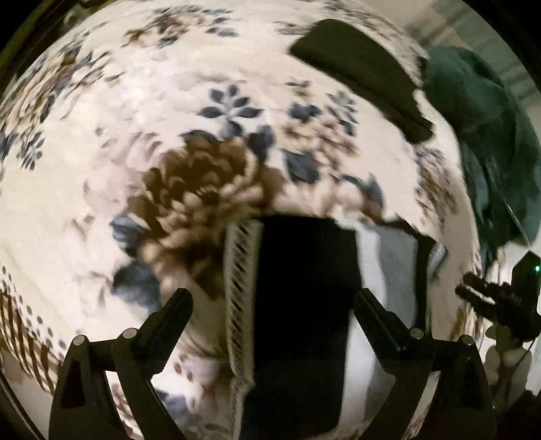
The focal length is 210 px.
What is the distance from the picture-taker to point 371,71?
255 millimetres

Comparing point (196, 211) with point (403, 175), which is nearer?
point (196, 211)

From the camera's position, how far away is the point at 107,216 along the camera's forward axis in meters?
0.145

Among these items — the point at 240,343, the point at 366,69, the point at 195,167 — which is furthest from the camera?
the point at 366,69

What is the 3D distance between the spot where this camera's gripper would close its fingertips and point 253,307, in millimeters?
24

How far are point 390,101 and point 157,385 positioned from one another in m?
0.507

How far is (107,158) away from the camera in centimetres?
15.2

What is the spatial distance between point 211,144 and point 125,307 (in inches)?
7.02

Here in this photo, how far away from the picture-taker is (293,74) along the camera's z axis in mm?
242

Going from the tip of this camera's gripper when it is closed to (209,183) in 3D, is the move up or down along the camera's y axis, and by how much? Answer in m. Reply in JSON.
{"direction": "up", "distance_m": 0.077}

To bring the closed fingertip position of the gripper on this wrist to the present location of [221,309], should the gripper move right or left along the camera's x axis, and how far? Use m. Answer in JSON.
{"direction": "left", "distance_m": 0.044}

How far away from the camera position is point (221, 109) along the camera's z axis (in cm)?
19.9

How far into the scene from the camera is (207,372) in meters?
0.150

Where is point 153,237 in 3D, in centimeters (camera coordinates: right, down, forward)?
(-10.4, 0.7, 15.8)

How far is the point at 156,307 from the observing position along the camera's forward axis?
0.148 meters

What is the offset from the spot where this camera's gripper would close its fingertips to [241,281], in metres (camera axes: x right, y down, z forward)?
(-0.021, 0.002, 0.009)

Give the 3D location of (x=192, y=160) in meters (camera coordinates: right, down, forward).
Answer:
(-0.076, -0.066, 0.180)

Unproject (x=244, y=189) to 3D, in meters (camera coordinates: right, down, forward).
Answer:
(-0.026, -0.038, 0.193)

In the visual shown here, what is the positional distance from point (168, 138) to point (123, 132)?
2.33 inches

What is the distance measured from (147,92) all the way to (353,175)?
28.1cm

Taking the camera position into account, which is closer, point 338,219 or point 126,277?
point 126,277

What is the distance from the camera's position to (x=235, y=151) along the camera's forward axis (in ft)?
0.641

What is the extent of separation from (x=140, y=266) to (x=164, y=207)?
57 mm

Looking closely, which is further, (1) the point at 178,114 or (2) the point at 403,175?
(2) the point at 403,175

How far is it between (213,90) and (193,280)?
21.4 cm

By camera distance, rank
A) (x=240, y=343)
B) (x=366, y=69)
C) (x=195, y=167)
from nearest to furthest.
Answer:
(x=240, y=343)
(x=195, y=167)
(x=366, y=69)

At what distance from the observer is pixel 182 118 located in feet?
0.600
